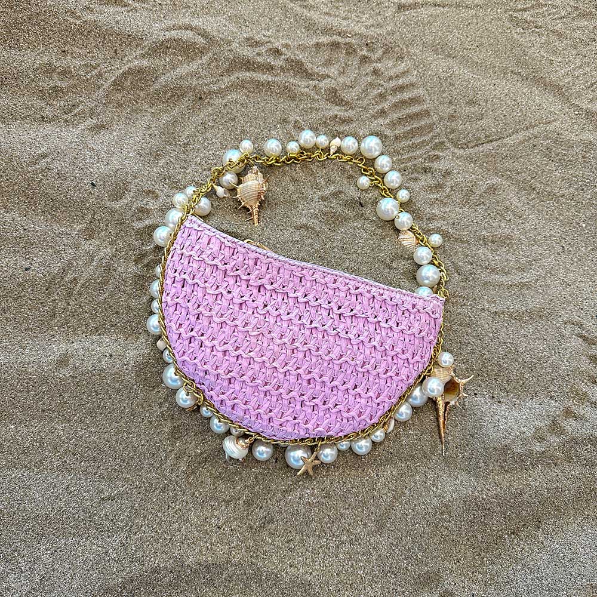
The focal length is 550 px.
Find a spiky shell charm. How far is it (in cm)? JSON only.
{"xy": [252, 191], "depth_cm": 50.2}
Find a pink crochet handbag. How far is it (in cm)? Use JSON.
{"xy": [290, 337], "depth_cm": 47.9}
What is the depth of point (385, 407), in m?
0.498
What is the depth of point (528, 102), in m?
0.525
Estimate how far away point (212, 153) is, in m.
0.528
